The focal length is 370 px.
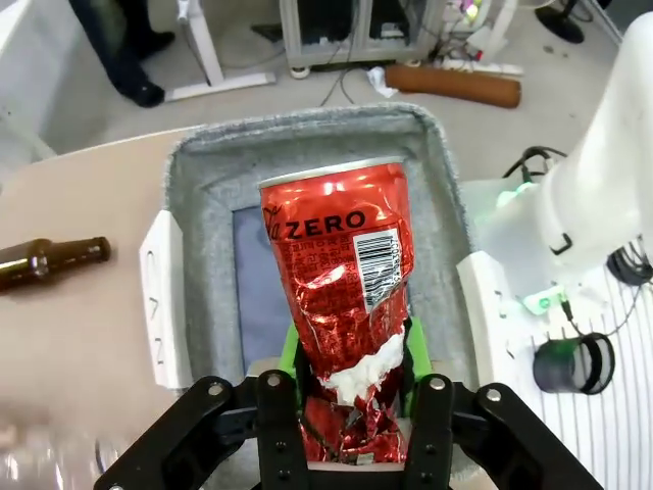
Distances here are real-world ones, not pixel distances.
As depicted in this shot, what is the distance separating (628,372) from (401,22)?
1411 millimetres

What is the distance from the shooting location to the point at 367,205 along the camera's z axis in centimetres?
10.4

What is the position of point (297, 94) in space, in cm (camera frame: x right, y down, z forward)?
(-11.9, -64.1, 142.7)

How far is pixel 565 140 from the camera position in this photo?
1373 mm

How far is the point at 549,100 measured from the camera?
4.733 feet

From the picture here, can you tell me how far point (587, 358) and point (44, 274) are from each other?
65.9 centimetres

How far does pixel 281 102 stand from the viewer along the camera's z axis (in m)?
1.414

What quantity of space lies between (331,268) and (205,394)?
0.173 ft

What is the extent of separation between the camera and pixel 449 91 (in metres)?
1.399

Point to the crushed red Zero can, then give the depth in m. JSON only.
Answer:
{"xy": [342, 265], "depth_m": 0.109}

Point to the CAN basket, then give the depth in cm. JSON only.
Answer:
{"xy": [307, 127], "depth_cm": 28.6}

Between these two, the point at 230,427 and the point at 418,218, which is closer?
the point at 230,427

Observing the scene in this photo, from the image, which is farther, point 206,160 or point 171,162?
point 206,160

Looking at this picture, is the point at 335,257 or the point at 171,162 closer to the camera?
the point at 335,257

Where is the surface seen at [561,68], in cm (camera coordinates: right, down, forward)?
(125.9, -97.1, 152.5)

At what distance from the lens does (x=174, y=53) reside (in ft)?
4.917

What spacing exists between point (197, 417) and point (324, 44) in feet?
5.061

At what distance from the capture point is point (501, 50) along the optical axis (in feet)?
5.020

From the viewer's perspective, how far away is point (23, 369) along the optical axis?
0.306m
